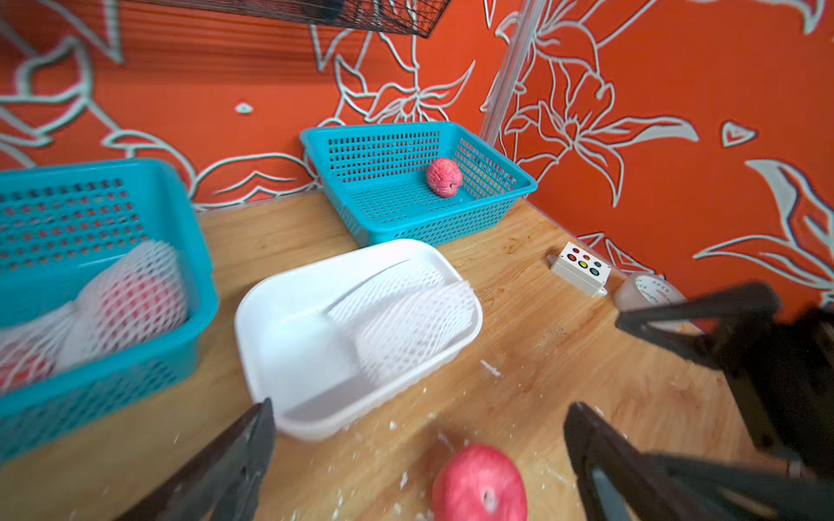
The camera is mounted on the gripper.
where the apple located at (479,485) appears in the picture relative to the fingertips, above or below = below
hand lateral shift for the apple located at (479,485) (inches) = right 1.7
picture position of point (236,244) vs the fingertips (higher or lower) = higher
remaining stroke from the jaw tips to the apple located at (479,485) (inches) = 2.4
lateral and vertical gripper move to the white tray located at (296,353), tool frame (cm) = left 13.9, then down 15.3
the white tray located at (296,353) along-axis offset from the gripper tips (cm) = 17.9
